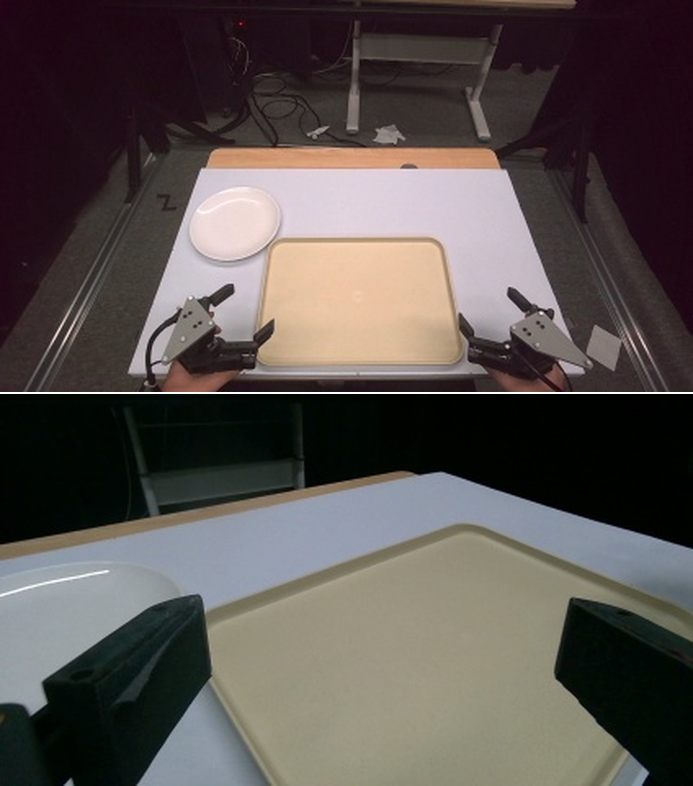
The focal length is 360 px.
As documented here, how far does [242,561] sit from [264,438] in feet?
5.034

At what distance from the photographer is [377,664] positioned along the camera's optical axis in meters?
0.266

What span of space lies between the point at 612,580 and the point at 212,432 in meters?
1.639

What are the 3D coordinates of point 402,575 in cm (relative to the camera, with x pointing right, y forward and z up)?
(5.8, 37.1, 1.5)

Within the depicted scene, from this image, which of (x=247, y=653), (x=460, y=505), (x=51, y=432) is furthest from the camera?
(x=51, y=432)

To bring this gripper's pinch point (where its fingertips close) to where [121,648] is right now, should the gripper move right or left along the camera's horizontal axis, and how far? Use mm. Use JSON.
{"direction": "left", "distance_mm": 49}

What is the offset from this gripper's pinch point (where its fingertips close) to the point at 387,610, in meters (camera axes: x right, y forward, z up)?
(0.028, 0.207, -0.011)

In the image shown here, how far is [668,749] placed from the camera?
64mm

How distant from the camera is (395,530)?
47.3 cm

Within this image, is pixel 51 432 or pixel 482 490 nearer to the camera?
pixel 482 490

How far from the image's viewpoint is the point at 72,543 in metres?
0.438

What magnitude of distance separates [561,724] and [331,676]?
0.509ft

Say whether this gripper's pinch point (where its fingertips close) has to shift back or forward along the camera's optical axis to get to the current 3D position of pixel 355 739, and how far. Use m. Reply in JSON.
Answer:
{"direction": "forward", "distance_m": 0.100}

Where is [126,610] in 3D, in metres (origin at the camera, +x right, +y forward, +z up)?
(-0.190, 0.305, -0.017)

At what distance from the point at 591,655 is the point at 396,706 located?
6.65 inches

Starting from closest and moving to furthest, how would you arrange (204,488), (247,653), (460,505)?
1. (247,653)
2. (460,505)
3. (204,488)

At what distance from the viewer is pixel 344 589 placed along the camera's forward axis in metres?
0.344

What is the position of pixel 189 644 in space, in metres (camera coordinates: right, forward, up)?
(-0.035, 0.078, -0.012)

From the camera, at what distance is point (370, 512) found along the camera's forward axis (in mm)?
519

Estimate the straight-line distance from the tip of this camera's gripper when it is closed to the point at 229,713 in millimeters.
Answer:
139

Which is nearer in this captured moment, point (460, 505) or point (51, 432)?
point (460, 505)

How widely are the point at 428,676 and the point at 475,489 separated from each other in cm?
48.7

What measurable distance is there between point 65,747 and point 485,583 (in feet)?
1.215

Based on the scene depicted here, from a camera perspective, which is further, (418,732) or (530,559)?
(530,559)

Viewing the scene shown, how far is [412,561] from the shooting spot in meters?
0.398

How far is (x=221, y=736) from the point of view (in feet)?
0.698

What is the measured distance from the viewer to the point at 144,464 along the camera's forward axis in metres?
1.450
